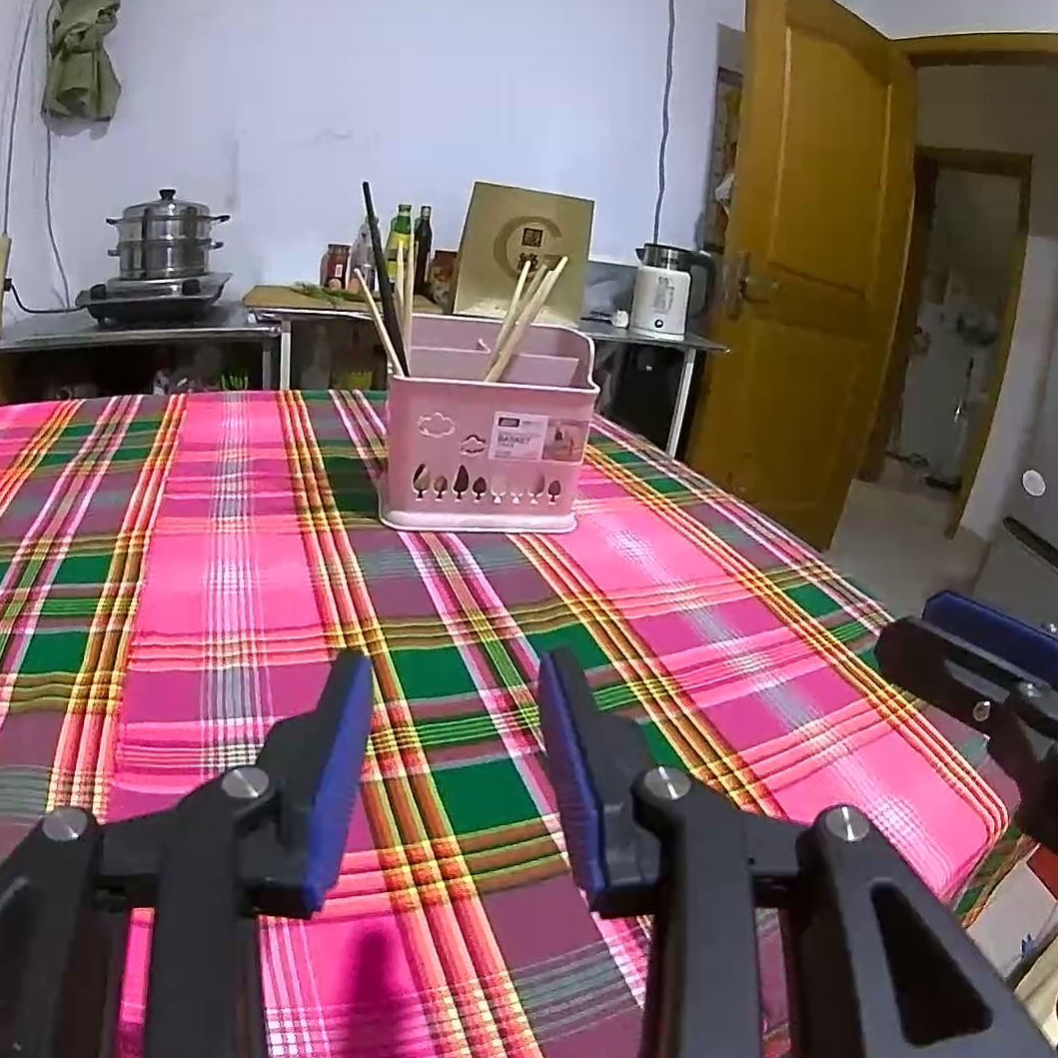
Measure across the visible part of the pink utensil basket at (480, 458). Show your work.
True size ≈ 14.3 cm
Edge pixels: (384, 419), (588, 435)
Size in pixels = √((588 - 384)² + (435 - 419)²) = 205 px
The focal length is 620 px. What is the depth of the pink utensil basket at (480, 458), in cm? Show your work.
Depth = focal length × true size / size in pixels = 620 × 14.3 / 205 = 43.2 cm
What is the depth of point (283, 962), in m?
0.15
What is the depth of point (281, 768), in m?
0.09
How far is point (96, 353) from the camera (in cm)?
128.2
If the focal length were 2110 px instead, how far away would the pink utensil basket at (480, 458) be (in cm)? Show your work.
Depth = focal length × true size / size in pixels = 2110 × 14.3 / 205 = 147.2 cm
